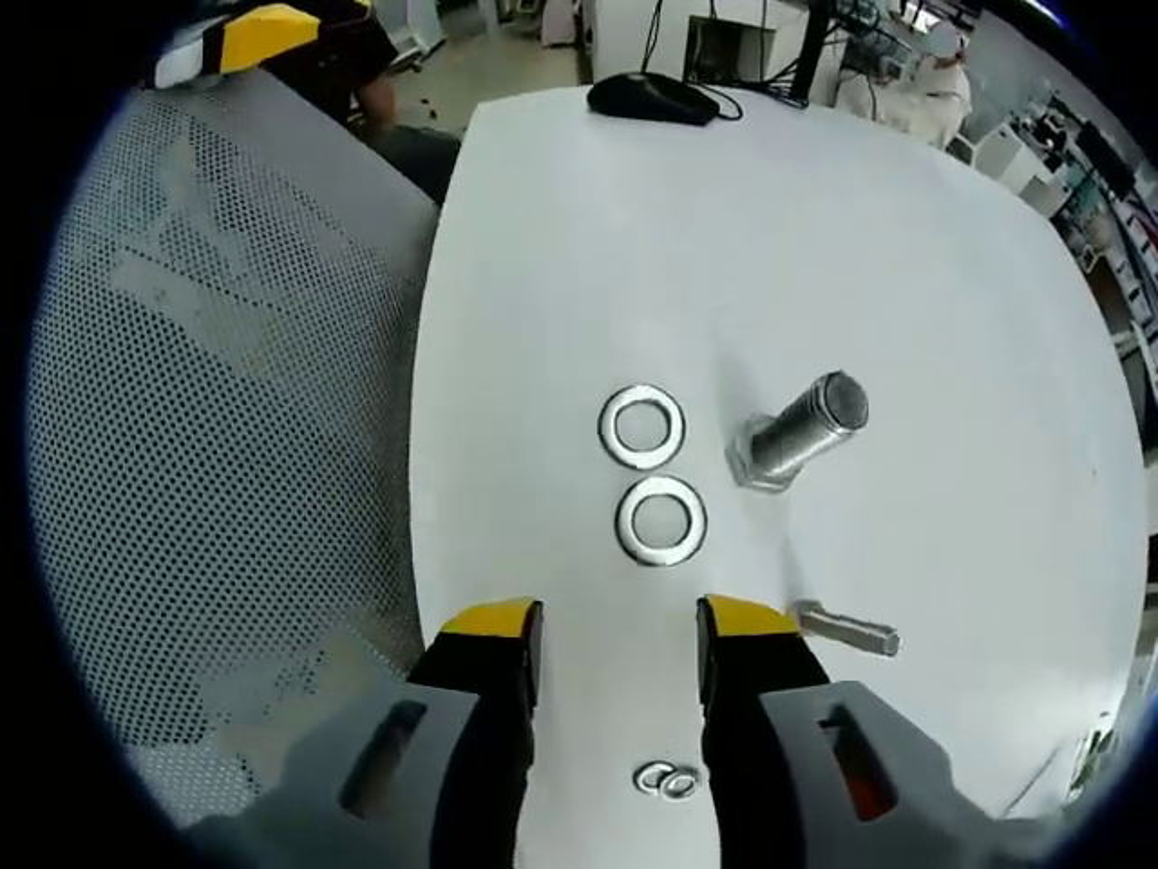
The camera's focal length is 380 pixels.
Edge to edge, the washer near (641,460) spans 4 centimetres.
